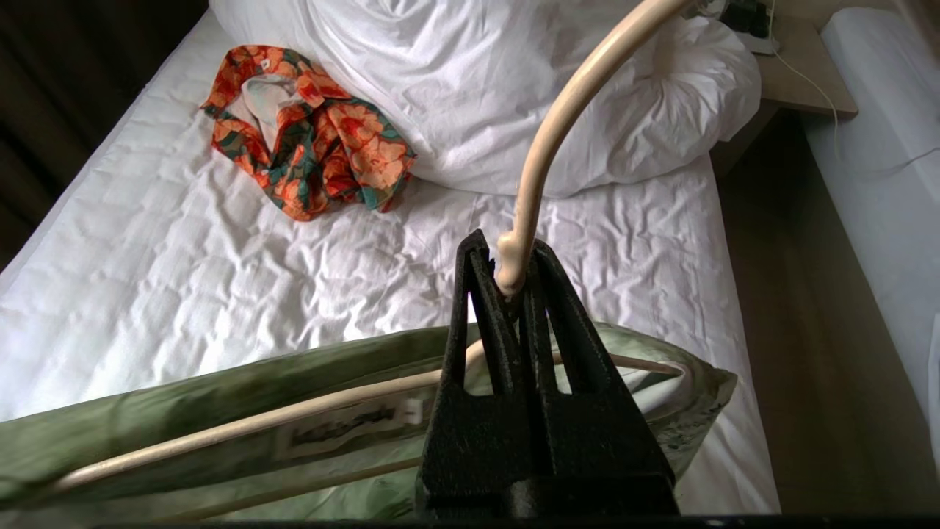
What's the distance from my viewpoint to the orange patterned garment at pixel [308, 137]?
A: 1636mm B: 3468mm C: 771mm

C

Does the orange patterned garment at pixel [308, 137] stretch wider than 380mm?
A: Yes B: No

B

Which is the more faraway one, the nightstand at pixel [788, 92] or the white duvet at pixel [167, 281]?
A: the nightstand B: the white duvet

A

